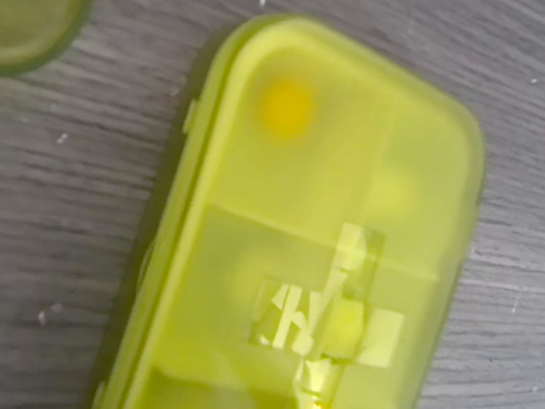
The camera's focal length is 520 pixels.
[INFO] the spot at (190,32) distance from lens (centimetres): 9.4
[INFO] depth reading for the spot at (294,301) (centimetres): 10.4
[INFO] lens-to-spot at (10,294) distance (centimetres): 8.9
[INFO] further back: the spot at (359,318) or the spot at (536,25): spot at (536,25)
